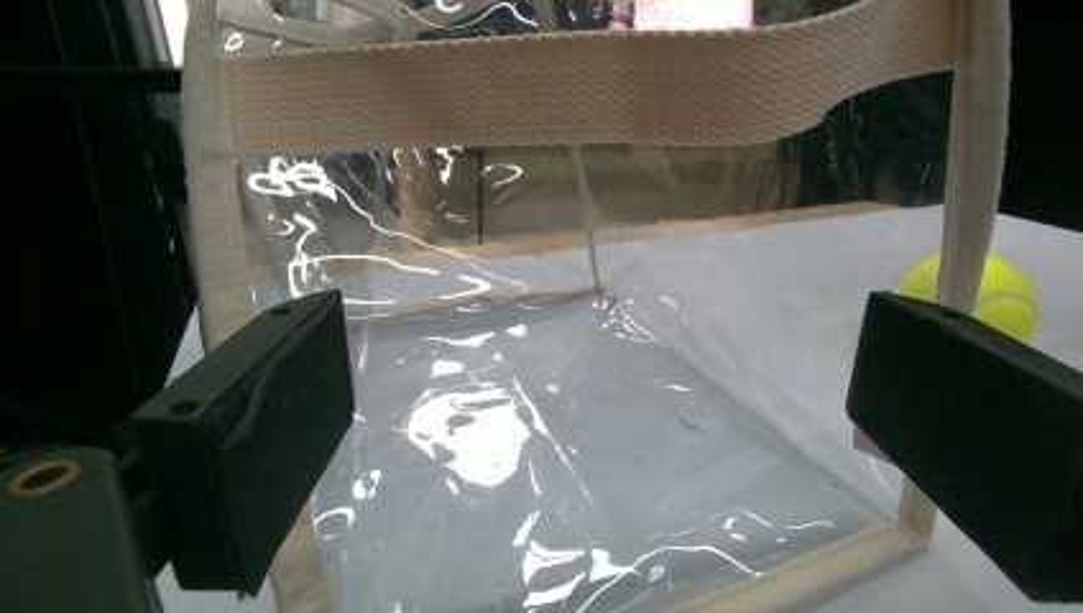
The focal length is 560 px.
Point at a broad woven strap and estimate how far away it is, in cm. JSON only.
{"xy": [734, 85], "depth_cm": 11.9}
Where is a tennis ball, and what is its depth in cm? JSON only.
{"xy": [1005, 307], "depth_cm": 27.9}
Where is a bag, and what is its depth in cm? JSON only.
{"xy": [604, 374], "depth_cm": 30.7}
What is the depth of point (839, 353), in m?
0.336
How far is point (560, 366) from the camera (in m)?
0.314
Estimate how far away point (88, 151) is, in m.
0.961
